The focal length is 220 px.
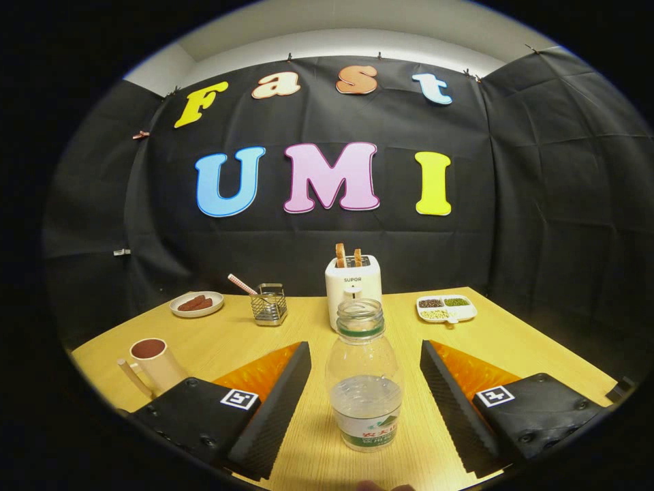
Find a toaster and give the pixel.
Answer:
[353,286]

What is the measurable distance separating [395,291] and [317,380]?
56.8cm

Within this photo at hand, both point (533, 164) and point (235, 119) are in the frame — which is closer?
point (533, 164)

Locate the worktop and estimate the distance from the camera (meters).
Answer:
(539,348), 0.227 meters

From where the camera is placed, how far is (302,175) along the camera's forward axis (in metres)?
0.77

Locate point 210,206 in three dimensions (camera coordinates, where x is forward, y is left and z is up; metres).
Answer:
(0.816, 0.485, 0.184)

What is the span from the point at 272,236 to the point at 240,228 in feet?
0.45

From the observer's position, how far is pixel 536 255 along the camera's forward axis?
58.6 cm

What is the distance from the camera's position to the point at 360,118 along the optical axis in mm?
741

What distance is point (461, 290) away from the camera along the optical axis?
2.078ft

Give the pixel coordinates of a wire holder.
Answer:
(268, 305)

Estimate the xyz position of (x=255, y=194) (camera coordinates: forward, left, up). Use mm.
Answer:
(790, 274, 216)

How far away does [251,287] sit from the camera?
2.710 feet

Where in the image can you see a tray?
(447, 308)

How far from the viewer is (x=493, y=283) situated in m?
0.77

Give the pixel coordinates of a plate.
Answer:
(197, 304)

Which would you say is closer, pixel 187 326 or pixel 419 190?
pixel 187 326

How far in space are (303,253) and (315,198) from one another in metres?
0.23

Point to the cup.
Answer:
(154, 361)

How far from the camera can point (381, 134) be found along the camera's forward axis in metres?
0.74

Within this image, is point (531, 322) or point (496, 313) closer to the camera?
point (496, 313)

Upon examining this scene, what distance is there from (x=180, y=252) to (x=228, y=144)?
0.56 meters

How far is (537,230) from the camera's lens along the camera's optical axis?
0.58m
